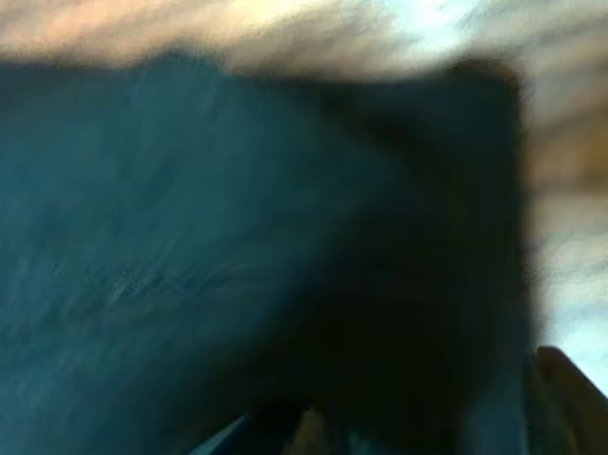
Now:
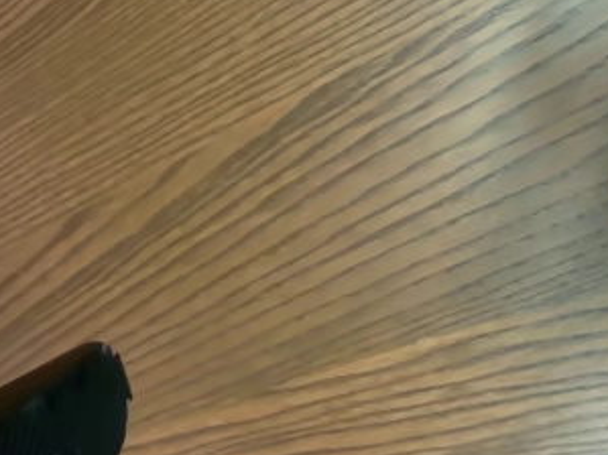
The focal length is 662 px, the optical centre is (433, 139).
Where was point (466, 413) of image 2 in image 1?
out of view
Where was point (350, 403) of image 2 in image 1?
out of view
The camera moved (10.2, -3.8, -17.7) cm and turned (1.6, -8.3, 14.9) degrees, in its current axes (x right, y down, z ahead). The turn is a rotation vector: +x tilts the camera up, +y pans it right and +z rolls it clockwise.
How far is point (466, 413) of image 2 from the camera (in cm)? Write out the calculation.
Same point in image 1: out of view, so can't triangulate
Estimated depth ≈ 29.3 cm
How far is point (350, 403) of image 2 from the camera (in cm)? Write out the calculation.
Same point in image 1: out of view, so can't triangulate
Estimated depth ≈ 31.1 cm
